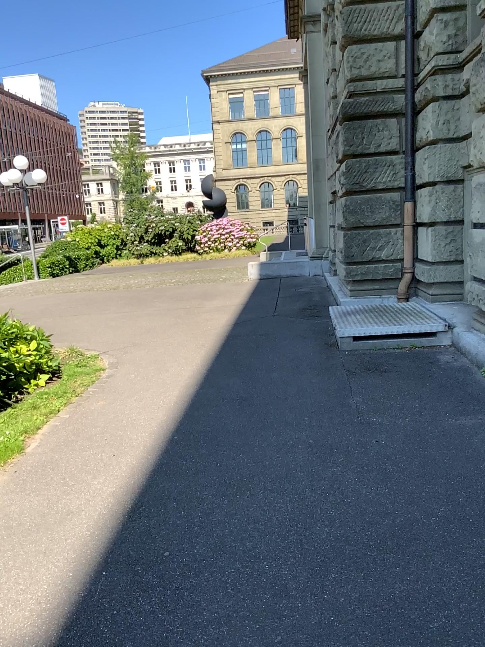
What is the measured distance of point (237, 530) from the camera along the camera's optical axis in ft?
8.29

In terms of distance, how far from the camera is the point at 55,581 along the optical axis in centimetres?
227

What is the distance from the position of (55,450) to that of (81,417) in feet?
1.87

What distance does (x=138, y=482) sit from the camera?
3076mm

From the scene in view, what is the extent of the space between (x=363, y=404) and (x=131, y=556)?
2146mm

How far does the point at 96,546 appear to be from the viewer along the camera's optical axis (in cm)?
250

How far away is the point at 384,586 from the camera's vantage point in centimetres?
209

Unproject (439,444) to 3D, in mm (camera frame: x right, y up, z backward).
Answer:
(1192, -773, -3227)

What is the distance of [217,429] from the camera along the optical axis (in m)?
3.73

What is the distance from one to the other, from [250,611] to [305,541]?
19.0 inches

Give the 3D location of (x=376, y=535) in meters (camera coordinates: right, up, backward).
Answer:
(0.61, -0.99, -2.41)

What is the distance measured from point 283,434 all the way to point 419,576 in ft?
4.99

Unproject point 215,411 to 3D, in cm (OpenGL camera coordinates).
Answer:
(-20, -72, -406)

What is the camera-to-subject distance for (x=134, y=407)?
14.0 feet

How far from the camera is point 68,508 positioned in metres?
2.86

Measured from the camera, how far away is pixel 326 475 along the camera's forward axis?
2988 millimetres

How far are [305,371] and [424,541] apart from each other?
100 inches
